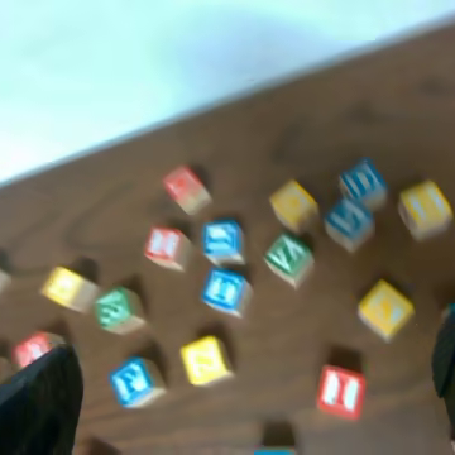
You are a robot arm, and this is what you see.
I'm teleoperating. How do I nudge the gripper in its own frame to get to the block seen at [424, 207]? right 14.4 cm, then down 5.7 cm, then forward 24.7 cm
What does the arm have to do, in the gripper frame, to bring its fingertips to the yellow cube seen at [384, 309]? right 10.3 cm, then down 11.9 cm, then forward 19.1 cm
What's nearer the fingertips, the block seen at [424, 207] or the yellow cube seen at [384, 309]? yellow cube
